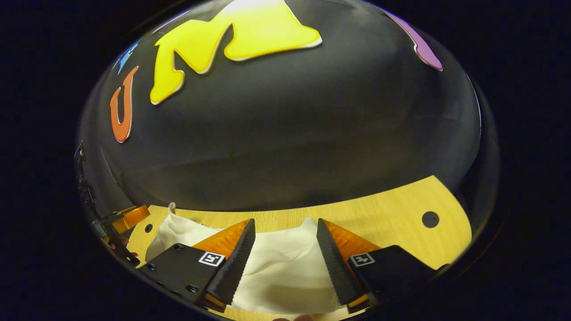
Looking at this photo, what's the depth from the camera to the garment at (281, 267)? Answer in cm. About 18.3 centimetres.
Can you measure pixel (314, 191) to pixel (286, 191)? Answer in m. About 0.060 metres.
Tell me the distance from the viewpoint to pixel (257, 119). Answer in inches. About 8.5 inches.
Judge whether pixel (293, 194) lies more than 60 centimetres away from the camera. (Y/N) N.
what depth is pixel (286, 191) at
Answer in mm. About 301 millimetres.
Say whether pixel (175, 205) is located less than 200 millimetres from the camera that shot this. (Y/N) N.
